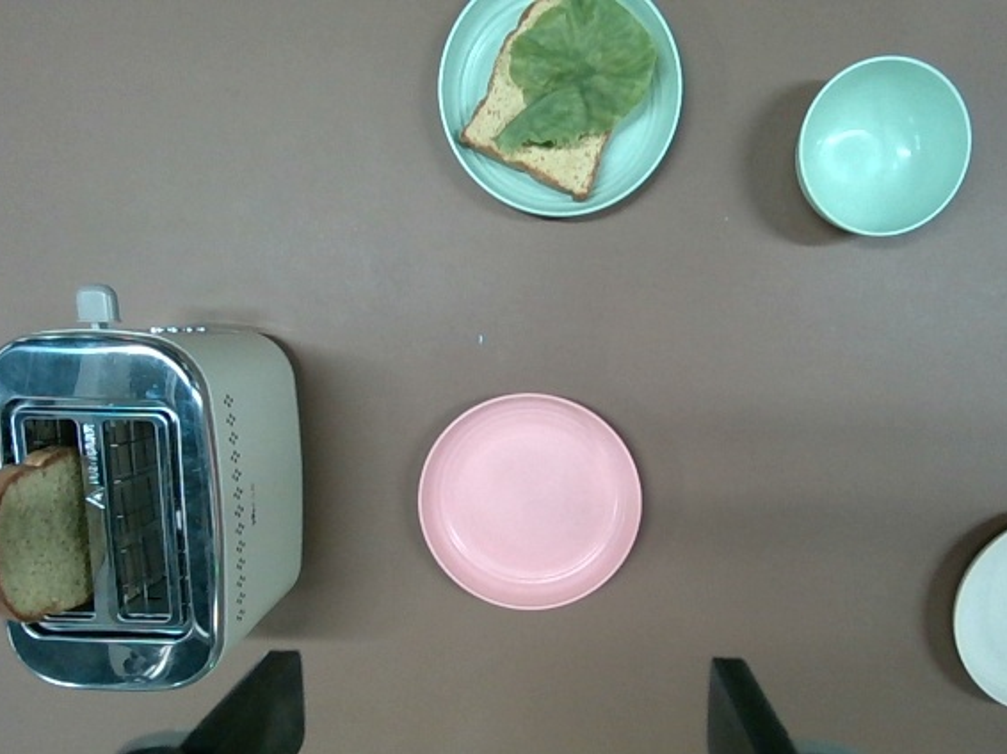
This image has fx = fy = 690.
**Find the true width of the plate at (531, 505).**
About 7.9 inches

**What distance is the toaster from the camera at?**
About 17.5 inches

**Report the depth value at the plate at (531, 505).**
About 24.9 inches

